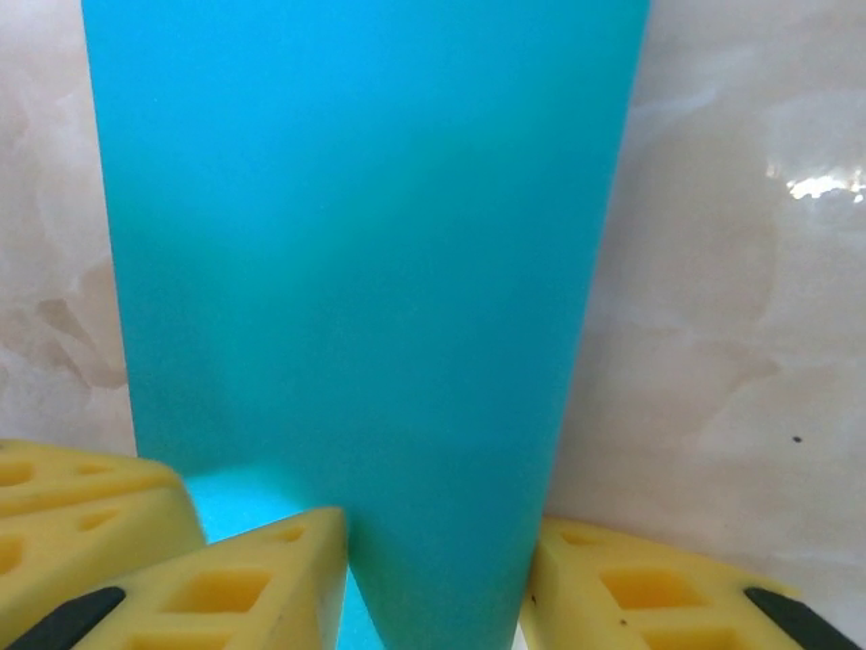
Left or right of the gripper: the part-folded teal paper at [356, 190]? Left
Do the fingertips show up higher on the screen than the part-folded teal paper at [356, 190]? No
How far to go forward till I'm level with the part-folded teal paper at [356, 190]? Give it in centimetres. Around 0.6 centimetres
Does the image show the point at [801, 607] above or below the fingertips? Below
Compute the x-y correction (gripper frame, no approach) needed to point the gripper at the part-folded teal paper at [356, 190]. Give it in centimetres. Left by 1.1 centimetres and up by 5.8 centimetres
